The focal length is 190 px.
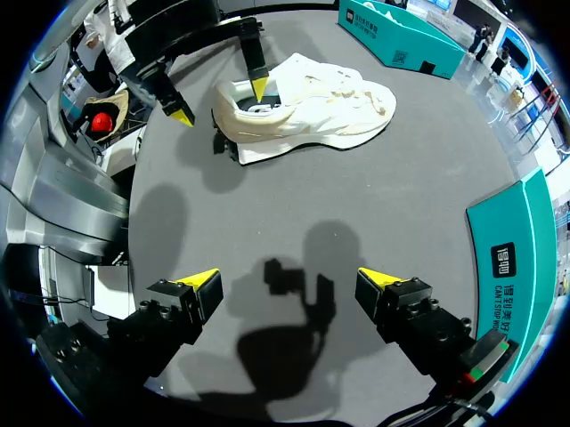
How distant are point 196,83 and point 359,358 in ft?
2.096

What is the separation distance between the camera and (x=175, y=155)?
11.54 inches

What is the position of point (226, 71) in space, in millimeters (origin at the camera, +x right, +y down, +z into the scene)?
(-154, -328, 363)

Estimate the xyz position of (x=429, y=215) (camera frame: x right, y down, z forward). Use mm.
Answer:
(219, 17, 235)

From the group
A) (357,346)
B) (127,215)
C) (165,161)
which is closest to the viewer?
(357,346)

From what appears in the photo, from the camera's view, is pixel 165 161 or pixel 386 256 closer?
pixel 386 256

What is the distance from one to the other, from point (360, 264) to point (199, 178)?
0.881ft

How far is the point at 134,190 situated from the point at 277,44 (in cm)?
52.5

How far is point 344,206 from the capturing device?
248 millimetres

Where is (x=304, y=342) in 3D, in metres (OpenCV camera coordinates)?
(0.019, 0.179, 0.196)

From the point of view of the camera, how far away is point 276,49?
0.386 meters

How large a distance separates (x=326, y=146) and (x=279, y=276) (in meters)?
0.200

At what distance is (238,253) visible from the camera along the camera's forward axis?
0.237 meters

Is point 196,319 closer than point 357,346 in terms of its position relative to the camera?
Yes

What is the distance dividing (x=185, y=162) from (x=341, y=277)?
30.3 centimetres

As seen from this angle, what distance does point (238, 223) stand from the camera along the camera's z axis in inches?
9.82

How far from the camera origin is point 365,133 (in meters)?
0.258

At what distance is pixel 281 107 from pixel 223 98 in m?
0.069

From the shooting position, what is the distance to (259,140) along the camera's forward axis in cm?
25.5

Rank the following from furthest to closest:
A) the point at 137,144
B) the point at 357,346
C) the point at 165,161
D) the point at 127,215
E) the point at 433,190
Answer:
the point at 137,144 → the point at 127,215 → the point at 165,161 → the point at 433,190 → the point at 357,346

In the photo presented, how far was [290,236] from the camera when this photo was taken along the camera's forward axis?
0.241 metres

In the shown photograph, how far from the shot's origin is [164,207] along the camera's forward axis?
0.263 metres

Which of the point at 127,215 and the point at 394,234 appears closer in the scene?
the point at 394,234
